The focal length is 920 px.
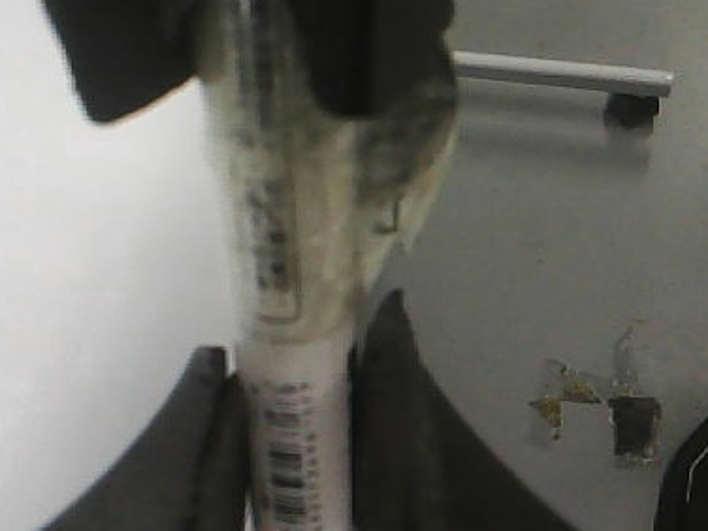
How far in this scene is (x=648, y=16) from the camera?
1.377 metres

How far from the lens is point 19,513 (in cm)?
33.0

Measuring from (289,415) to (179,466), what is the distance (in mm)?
21

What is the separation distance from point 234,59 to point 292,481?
5.7 centimetres

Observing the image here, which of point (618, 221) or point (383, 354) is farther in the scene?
point (618, 221)

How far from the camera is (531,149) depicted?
1303 mm

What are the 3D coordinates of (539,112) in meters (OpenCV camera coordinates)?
(0.265, -0.220, 1.326)

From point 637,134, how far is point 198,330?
1.038m

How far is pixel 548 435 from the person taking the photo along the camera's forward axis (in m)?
1.145

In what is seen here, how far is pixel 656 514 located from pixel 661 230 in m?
0.362

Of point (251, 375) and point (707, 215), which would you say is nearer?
point (251, 375)

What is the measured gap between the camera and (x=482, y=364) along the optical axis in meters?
1.193

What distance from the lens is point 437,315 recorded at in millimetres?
1231

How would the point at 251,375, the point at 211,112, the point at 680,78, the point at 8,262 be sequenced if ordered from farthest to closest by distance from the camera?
the point at 680,78 > the point at 8,262 > the point at 251,375 > the point at 211,112

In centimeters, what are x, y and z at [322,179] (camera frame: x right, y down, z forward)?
(-0.3, -0.9, 9.1)

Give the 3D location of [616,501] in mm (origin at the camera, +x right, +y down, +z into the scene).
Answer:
(301, 270, 1107)

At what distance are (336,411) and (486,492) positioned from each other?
0.029m

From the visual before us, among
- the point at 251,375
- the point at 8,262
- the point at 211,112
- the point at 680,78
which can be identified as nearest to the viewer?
the point at 211,112

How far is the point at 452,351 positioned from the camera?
1.207m

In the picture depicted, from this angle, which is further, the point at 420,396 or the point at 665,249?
the point at 665,249

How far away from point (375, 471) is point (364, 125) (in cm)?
3.8

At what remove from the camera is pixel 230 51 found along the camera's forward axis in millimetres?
80

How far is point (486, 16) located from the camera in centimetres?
142.6
